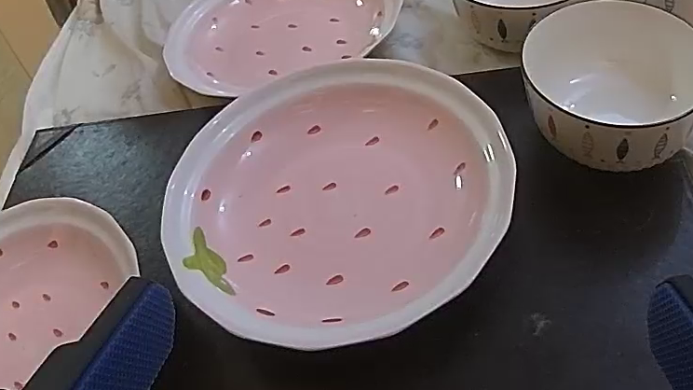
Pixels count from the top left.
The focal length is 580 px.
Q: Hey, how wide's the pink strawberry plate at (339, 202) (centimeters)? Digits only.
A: 19.5
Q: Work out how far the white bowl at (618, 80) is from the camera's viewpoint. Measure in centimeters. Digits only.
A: 34.8
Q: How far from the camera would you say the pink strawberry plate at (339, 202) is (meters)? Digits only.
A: 0.330
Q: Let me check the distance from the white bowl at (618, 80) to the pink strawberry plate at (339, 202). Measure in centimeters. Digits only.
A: 18.9
